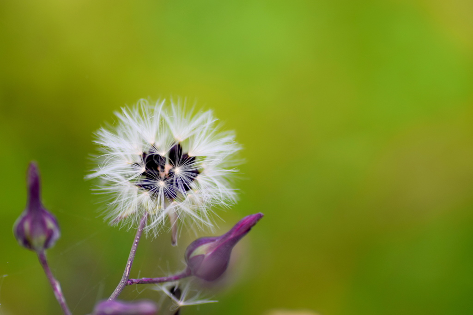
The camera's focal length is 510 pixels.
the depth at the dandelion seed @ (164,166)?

7.4 cm

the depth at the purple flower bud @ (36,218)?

5.7 cm

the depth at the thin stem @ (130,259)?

6.3 cm

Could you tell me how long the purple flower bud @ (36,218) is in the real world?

1.0 cm

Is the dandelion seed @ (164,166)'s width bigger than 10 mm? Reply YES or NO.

YES

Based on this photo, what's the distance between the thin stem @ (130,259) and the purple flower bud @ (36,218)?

1.2 cm

